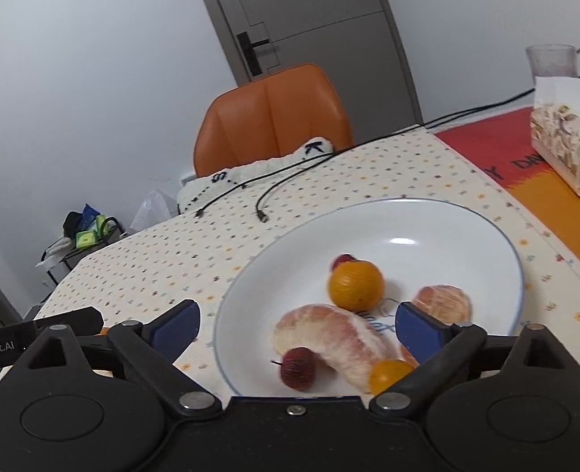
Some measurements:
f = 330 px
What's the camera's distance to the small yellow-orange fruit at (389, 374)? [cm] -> 15.1 centimeters.
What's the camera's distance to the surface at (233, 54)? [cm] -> 146.7 centimeters.
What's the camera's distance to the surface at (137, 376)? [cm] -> 6.7 centimeters.
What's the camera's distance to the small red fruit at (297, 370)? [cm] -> 18.0 centimeters.
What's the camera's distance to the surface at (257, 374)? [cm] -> 19.4 centimeters.
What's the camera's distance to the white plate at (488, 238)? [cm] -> 19.7 centimeters.
